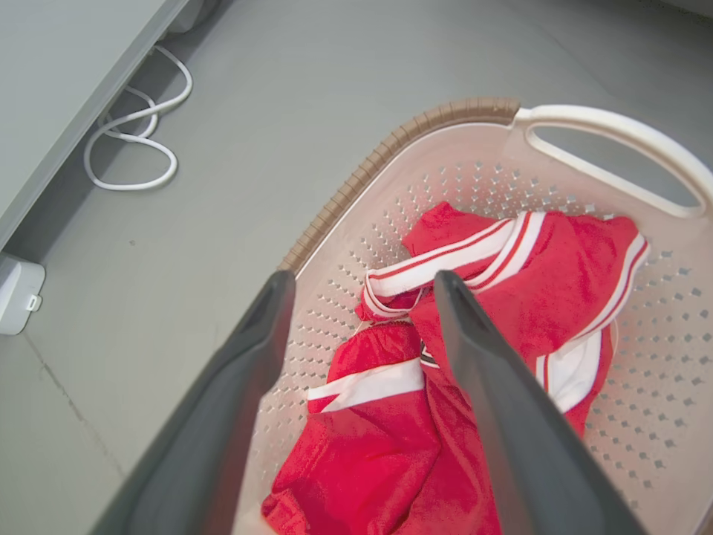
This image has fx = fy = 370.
Q: distance between the spot at pixel (46, 133) and the spot at pixel (239, 351), in centimeters? Digits only. 48.4
The spot at pixel (671, 429) and the spot at pixel (173, 148): which one is nearer to the camera? spot at pixel (671, 429)
Quick one: the spot at pixel (258, 103) or the spot at pixel (239, 351), which is farther out from the camera? spot at pixel (258, 103)
Work out how far the spot at pixel (46, 133) is from the camera's viewpoint. In centimeters, please. Digits only. 40.0
Need depth of the spot at pixel (422, 454) from the camera. In centimeters, please. Digits only. 26.0
From the spot at pixel (173, 148), how far is the spot at pixel (422, 454), in centimeters? Digits only. 45.5
For the log: distance between the spot at pixel (339, 271) and the spot at pixel (671, 429), in centimeters? Digits only. 21.7
